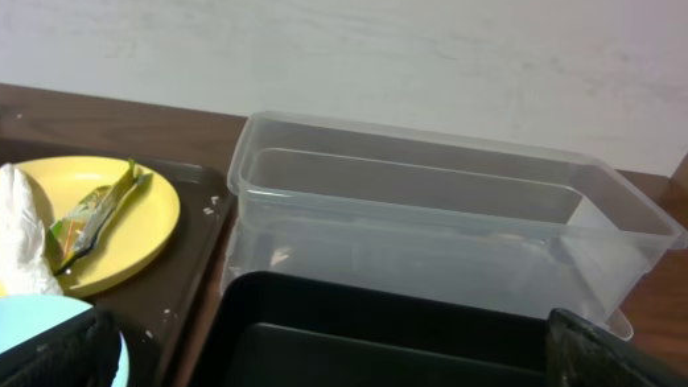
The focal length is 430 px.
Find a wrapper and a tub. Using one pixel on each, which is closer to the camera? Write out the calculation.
Wrapper: pixel (91, 210), depth ≈ 35.5 cm
Tub: pixel (436, 217), depth ≈ 26.6 cm
Comparison: 26.6 < 35.5
Closer to the camera: tub
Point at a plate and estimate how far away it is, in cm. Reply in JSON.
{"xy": [144, 217], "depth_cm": 36.4}
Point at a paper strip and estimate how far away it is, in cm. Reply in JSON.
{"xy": [13, 238], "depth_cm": 28.9}
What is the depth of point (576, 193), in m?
0.394
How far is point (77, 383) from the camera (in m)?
0.082
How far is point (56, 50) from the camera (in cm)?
57.1
